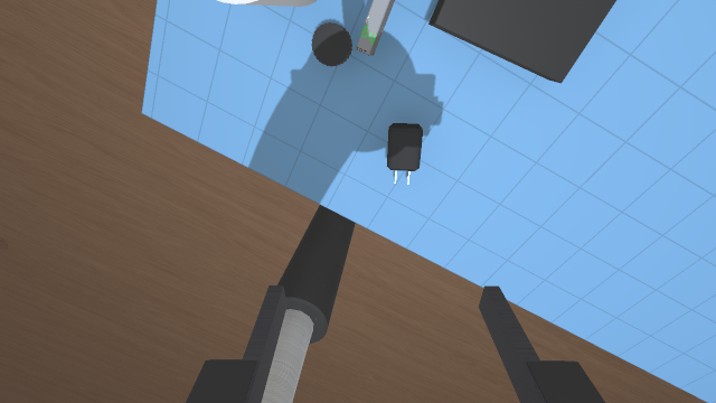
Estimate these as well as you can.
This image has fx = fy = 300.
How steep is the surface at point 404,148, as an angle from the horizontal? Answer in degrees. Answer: 0°
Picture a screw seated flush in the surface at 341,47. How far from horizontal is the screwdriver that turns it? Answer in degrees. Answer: 89°
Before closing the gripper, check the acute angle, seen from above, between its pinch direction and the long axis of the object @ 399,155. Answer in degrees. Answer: 90°
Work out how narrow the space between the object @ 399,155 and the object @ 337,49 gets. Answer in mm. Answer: 69 millimeters
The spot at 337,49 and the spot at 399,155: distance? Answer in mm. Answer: 104 millimeters
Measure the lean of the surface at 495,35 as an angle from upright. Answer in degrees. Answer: 79°
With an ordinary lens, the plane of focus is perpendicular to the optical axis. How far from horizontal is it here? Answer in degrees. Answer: 28°
